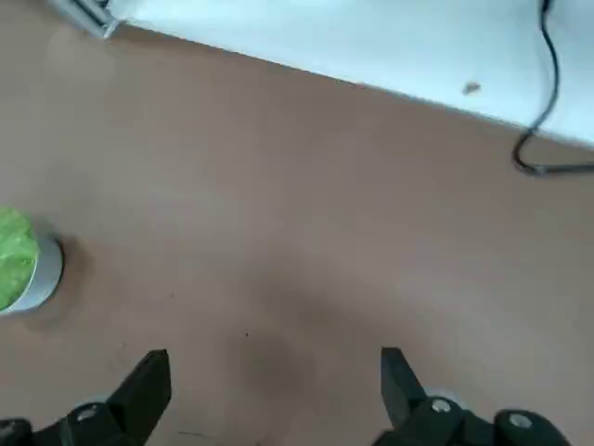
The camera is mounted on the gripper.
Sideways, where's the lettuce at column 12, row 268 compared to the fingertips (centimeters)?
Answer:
left: 33.7
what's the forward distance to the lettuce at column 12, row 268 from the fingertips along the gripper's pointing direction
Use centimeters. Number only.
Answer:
27.2
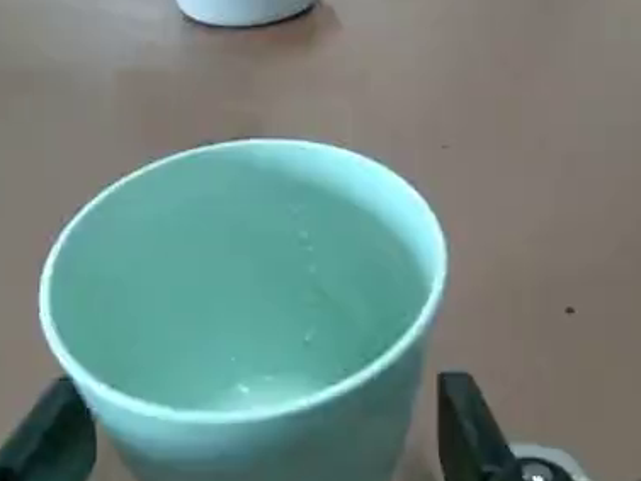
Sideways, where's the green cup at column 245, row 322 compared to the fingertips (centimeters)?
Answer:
left: 0.7
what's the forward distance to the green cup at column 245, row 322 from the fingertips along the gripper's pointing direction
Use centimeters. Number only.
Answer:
1.8
